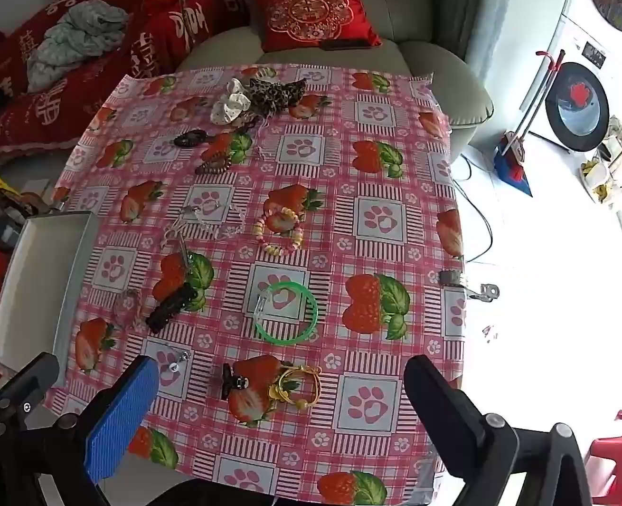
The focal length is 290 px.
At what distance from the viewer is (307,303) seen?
0.350 meters

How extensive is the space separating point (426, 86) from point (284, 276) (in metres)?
0.546

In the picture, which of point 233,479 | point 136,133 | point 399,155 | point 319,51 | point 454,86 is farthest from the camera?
point 319,51

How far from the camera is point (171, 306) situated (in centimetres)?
33.7

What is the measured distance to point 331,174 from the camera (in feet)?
1.432

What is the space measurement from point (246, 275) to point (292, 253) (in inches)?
2.60

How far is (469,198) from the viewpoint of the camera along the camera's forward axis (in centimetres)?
112.1

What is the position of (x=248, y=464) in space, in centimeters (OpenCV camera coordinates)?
(-6.6, 24.1, 26.4)

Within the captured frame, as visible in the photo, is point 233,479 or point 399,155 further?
point 399,155

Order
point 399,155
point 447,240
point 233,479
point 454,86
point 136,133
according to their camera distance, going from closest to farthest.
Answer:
1. point 233,479
2. point 447,240
3. point 399,155
4. point 136,133
5. point 454,86

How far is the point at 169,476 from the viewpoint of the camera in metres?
0.672

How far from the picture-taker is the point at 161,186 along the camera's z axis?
0.430 m

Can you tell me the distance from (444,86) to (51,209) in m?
1.025

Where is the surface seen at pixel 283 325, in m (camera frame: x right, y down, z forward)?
(-0.032, 0.086, 0.337)

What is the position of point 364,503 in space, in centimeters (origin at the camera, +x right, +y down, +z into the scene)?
(7.2, 28.3, 24.0)

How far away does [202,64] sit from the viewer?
728mm

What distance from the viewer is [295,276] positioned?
14.35 inches

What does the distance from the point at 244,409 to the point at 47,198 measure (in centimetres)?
142.7

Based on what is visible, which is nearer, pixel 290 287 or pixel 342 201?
pixel 290 287

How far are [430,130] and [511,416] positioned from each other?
0.981 meters

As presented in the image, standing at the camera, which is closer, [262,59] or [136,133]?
[136,133]

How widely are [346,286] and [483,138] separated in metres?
1.339

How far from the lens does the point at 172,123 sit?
0.504m
